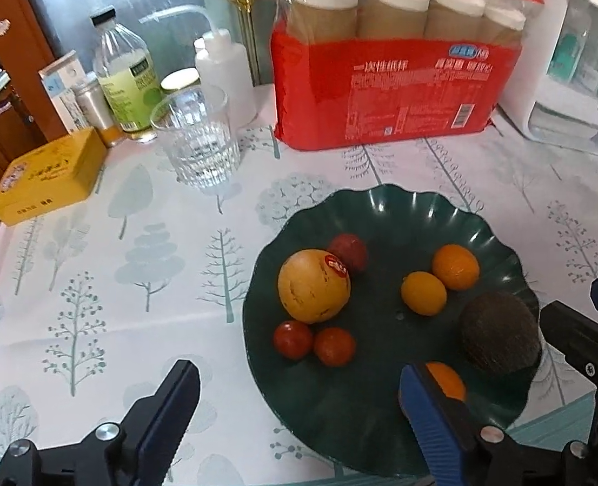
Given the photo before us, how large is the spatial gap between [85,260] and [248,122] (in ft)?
0.852

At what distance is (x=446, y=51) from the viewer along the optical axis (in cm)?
26.2

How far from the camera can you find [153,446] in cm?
6.8

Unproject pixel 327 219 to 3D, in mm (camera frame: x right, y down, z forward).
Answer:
(25, -21, 288)

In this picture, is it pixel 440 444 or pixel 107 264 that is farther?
pixel 107 264

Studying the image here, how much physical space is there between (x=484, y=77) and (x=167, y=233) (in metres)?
0.378

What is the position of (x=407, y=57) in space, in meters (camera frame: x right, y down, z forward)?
(0.100, -0.176, 0.265)

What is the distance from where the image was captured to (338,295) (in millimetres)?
222

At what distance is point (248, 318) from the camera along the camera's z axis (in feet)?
0.773

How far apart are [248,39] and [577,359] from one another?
53.0 cm

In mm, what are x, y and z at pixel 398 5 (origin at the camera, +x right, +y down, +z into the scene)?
(85, -209, 225)

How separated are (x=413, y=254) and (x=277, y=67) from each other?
0.210 metres

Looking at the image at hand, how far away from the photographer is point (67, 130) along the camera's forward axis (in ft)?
1.325

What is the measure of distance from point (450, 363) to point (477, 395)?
0.113 ft

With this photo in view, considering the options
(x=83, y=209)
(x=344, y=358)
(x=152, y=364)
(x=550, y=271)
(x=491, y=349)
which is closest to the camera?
(x=491, y=349)

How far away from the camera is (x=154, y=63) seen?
374 mm

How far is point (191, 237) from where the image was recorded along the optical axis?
31.4 centimetres

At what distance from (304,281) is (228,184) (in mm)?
178

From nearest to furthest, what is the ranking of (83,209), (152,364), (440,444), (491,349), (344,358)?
(440,444)
(491,349)
(344,358)
(152,364)
(83,209)

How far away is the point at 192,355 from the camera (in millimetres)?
247

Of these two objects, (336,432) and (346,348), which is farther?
(346,348)

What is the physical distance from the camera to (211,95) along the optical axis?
34.7 centimetres

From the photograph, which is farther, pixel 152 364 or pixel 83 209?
pixel 83 209
